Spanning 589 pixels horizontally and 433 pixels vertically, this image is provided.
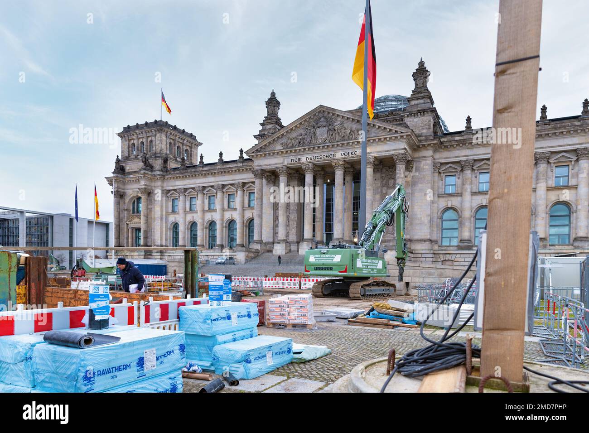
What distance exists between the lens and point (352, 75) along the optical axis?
87.7 feet

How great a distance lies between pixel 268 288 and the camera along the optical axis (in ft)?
99.6

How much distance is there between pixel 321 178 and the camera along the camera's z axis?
49.2m

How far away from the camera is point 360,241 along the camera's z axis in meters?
24.7

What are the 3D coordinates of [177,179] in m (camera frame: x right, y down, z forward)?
(-17.45, -5.50, 61.31)

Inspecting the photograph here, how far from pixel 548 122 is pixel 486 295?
43878 millimetres

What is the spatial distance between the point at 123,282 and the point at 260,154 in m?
38.4

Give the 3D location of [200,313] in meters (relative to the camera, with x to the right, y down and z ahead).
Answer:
(-1.69, 1.74, 7.41)

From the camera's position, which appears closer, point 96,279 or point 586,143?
point 96,279

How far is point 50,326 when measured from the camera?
5625 millimetres

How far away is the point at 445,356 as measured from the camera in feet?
13.5

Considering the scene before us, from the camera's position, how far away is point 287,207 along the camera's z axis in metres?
49.8

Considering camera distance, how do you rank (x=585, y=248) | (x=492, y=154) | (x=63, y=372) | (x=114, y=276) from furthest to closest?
(x=585, y=248) → (x=114, y=276) → (x=63, y=372) → (x=492, y=154)

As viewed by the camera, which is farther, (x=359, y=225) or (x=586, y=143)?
(x=586, y=143)

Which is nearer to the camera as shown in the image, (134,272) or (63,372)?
(63,372)

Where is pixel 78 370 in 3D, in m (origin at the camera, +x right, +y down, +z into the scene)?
(-2.32, 1.65, 4.41)

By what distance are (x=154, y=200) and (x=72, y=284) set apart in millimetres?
45189

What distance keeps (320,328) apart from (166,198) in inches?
2096

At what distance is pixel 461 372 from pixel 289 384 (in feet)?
12.4

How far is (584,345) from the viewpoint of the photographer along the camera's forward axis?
33.2ft

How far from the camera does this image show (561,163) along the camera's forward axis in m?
39.7

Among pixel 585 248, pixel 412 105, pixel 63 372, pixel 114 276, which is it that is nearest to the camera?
pixel 63 372

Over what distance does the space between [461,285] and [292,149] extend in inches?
1134
